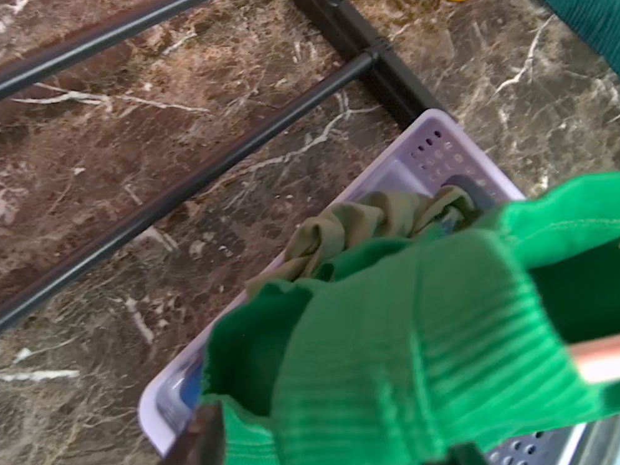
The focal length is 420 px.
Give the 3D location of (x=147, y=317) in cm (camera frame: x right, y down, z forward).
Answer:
(-13.4, 6.3, 35.8)

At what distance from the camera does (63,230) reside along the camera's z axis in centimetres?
35.6

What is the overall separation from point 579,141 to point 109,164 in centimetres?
57.2

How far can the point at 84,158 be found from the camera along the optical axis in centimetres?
37.5

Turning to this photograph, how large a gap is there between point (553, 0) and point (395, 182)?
50.2cm

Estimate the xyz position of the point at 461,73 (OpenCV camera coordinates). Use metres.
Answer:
(0.197, -0.195, 0.524)

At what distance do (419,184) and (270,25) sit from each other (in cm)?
23.9

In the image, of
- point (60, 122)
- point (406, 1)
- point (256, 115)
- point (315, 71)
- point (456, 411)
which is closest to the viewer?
point (456, 411)

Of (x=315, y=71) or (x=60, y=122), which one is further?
(x=315, y=71)

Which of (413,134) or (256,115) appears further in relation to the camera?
(256,115)

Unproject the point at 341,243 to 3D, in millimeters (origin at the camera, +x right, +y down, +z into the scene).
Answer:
(23, 6, 306)

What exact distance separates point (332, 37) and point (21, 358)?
1.353 ft

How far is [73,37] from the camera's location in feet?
1.180

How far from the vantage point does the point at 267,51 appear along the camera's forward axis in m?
0.453

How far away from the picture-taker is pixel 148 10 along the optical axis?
388mm

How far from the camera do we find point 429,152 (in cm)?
41.8

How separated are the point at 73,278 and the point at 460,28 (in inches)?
20.92

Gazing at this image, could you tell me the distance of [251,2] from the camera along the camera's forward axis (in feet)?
1.521

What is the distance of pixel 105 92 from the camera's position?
393mm

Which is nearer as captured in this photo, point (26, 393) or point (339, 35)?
point (26, 393)

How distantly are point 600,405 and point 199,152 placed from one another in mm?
367

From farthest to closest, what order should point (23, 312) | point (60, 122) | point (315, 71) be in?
point (315, 71) → point (60, 122) → point (23, 312)

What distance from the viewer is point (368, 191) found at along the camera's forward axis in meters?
0.380
